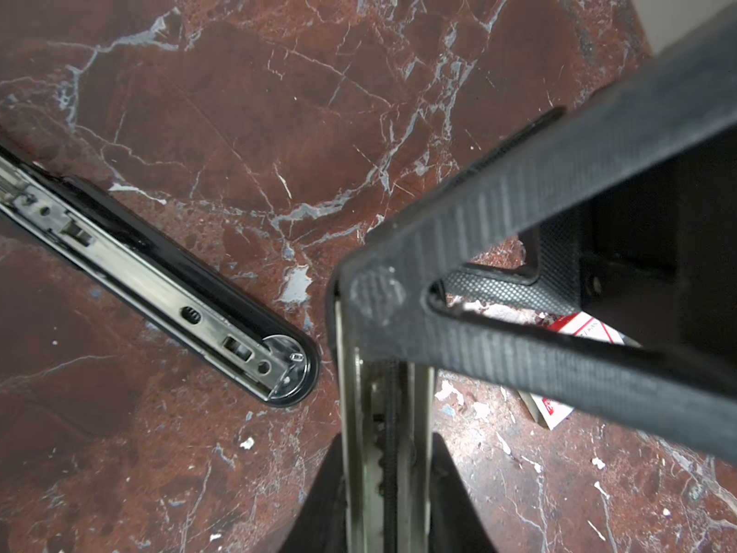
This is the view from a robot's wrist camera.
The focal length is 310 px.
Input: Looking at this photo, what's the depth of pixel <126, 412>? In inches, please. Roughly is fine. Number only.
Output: 6
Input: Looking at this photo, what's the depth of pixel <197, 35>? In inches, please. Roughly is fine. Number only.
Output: 7
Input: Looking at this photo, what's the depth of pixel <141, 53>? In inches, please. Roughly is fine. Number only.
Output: 7
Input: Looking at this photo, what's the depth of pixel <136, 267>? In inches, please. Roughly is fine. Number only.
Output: 6
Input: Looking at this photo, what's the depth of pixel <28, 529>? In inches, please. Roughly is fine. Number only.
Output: 6
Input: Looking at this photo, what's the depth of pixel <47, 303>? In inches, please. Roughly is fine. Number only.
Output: 6
